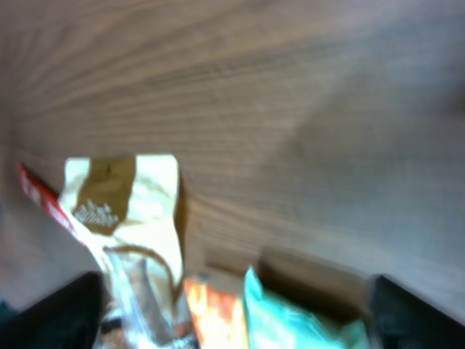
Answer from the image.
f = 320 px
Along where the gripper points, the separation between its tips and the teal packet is 0.05 metres.
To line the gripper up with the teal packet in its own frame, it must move 0.08 metres down.
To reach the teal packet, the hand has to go right.
